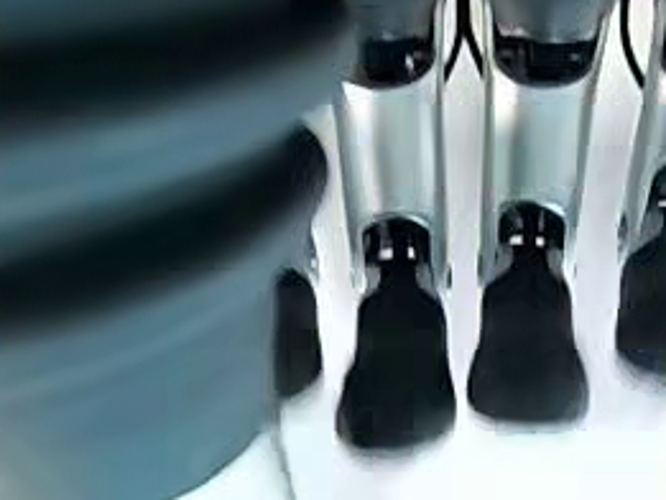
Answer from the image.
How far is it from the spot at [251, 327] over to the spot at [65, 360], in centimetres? 1.7 cm
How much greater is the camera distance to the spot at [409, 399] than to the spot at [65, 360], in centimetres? 7.5 cm
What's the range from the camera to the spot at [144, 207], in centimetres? 6.3 cm
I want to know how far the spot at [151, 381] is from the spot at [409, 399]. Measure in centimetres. 7.6 cm
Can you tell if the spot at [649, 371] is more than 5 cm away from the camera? Yes
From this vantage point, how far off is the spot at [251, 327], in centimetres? 7.6 cm
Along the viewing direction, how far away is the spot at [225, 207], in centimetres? 6.6 cm
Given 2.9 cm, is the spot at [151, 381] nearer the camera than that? No
